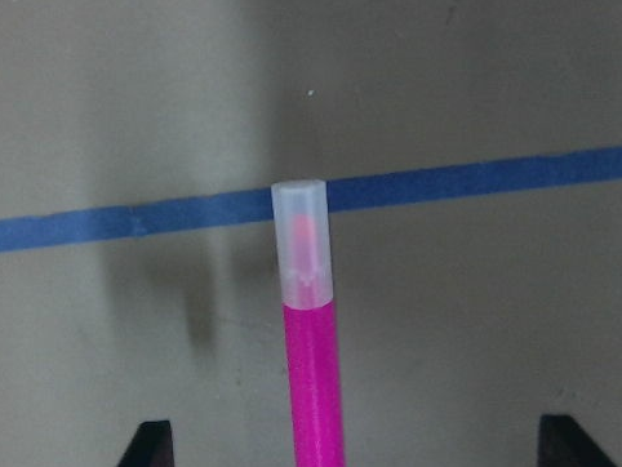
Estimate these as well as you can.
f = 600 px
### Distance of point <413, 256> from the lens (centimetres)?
approx. 18.4 centimetres

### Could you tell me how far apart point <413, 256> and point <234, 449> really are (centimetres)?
approx. 8.6 centimetres

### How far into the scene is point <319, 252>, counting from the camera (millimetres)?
approx. 175 millimetres

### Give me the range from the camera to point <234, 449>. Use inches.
approx. 7.8 inches

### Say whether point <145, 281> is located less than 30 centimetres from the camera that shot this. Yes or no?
yes

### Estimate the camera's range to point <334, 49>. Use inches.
approx. 6.7 inches

